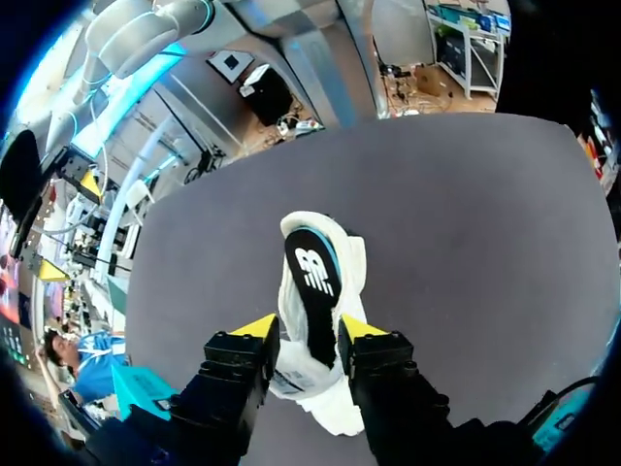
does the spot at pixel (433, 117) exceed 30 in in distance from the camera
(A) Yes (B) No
(B) No
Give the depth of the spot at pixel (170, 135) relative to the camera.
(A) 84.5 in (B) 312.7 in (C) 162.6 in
(A) 84.5 in
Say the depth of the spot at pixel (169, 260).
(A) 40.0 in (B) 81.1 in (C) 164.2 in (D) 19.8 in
(D) 19.8 in
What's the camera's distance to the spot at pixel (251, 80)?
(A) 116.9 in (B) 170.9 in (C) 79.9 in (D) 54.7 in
(D) 54.7 in
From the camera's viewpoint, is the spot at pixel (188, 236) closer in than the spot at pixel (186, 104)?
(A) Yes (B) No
(A) Yes
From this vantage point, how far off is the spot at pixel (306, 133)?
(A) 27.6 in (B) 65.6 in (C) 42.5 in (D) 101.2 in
(C) 42.5 in
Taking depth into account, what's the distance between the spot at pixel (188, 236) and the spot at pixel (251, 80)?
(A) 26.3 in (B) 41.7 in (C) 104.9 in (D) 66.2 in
(D) 66.2 in
